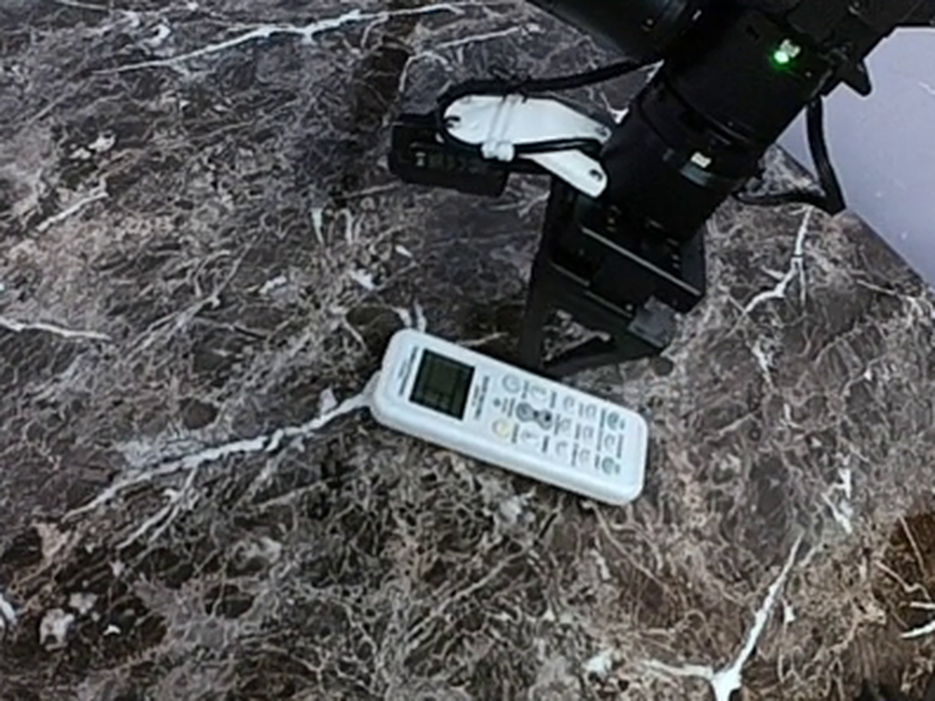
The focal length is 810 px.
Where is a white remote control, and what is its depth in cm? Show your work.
Pixel: (452, 397)
Edges: (382, 371), (643, 468)
Span in the image = √((643 − 382)² + (468 − 371)²) = 278 px
True span ≈ 13.1 cm
Depth = focal length × true span / span in the image = 810 × 13.1 / 278 = 38.2 cm
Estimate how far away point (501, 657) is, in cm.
31.9
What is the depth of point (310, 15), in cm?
52.4
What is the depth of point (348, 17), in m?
0.535
